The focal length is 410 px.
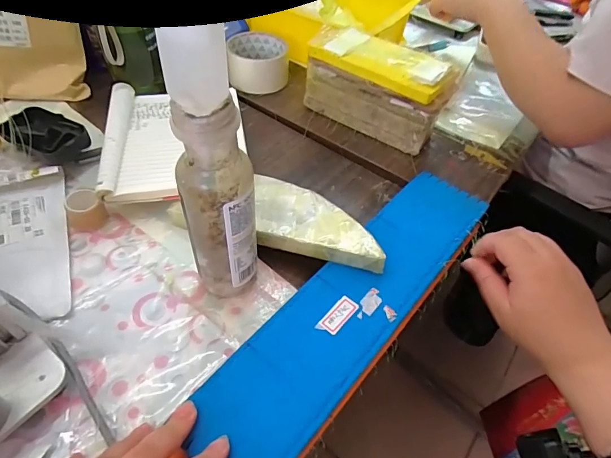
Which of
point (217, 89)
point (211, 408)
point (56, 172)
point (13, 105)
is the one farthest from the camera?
point (13, 105)

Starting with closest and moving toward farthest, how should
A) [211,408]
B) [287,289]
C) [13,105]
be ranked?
1. [211,408]
2. [287,289]
3. [13,105]

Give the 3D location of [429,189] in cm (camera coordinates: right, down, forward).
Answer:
(12.9, -4.2, 42.3)

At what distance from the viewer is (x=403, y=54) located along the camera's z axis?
18.05 inches

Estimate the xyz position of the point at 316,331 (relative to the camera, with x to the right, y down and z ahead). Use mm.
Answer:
(9, 81, 318)

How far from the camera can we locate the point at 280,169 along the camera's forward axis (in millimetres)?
467

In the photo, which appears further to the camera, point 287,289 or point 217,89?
point 287,289

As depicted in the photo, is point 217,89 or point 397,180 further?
point 397,180

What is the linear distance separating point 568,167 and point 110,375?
2.025 ft

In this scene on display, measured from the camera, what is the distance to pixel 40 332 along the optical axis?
12.09 inches

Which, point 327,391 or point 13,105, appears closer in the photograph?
point 327,391

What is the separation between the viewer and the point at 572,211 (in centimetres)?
53.6

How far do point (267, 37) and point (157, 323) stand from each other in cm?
41.6

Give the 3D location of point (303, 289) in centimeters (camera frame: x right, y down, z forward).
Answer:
(-0.2, 5.1, 34.4)

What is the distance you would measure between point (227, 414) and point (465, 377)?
836 millimetres

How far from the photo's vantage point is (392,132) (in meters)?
0.473

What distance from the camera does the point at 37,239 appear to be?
371mm

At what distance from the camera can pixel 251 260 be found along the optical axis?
0.333 meters

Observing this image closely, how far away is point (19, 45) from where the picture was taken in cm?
47.2

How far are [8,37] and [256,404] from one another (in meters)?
0.493

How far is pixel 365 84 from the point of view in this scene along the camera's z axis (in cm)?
45.7

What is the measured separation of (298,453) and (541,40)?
1.588 feet
